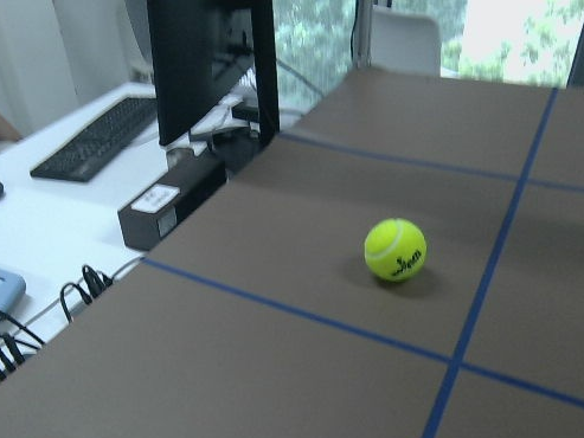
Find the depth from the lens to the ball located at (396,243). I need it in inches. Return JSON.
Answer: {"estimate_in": 24}
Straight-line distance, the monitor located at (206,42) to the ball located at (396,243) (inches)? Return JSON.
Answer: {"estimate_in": 22}
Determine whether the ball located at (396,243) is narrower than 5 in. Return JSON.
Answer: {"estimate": true}
